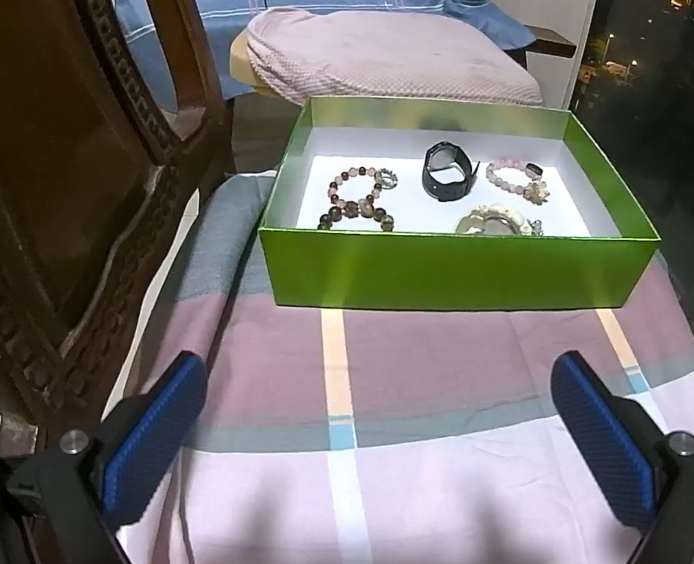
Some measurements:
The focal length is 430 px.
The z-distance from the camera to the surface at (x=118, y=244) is 20 centimeters.
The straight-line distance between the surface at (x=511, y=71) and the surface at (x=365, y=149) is 22 centimeters.
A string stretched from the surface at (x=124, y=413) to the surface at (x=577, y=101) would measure 140 centimeters.
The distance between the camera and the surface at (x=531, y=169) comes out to 40 centimeters.
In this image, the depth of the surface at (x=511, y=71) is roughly 44 centimeters.
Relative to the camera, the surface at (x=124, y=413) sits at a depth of 8 centimeters.
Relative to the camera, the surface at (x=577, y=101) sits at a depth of 109 centimeters.
